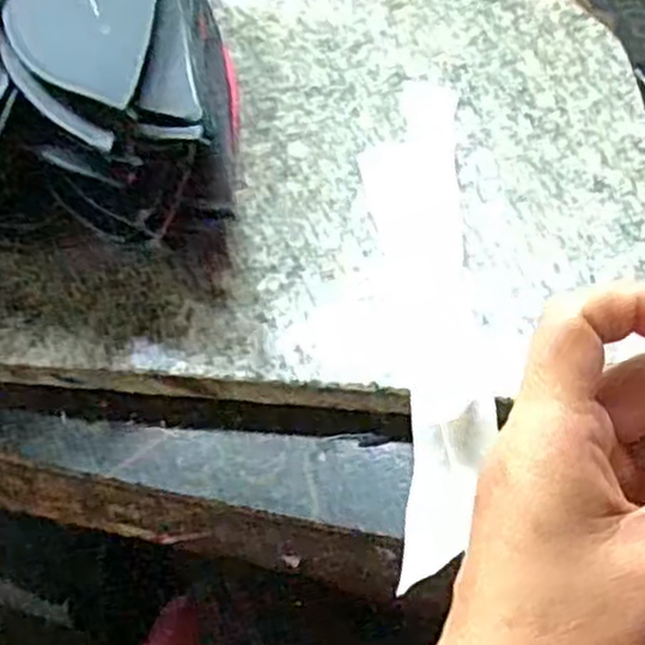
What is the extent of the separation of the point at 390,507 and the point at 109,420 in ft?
0.421

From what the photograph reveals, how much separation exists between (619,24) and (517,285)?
20.7 cm

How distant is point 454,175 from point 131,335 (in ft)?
0.529

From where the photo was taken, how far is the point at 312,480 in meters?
0.345

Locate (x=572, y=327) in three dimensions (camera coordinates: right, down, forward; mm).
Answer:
(65, 1, 215)

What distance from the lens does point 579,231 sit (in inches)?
14.51

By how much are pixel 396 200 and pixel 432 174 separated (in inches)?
0.89

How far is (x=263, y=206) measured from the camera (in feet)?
1.323

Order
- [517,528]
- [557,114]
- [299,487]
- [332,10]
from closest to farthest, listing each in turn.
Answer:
[517,528]
[299,487]
[557,114]
[332,10]

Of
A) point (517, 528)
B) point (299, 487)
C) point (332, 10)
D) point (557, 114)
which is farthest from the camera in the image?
point (332, 10)

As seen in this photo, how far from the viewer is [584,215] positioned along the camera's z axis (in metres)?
0.373

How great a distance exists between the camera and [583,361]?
0.214 metres

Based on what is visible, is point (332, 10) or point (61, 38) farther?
point (332, 10)

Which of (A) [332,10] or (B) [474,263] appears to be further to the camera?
(A) [332,10]

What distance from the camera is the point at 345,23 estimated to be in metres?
0.471

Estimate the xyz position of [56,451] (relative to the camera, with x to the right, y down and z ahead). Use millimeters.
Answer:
(-109, 54, 368)

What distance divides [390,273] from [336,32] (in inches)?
6.48

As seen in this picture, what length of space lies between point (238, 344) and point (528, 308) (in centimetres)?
12.1

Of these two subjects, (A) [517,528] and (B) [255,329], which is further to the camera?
(B) [255,329]

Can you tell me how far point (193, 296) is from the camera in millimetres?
379

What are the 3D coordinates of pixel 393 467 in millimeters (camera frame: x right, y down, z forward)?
(29, 58, 339)

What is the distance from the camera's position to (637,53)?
457mm

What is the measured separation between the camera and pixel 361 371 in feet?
1.130
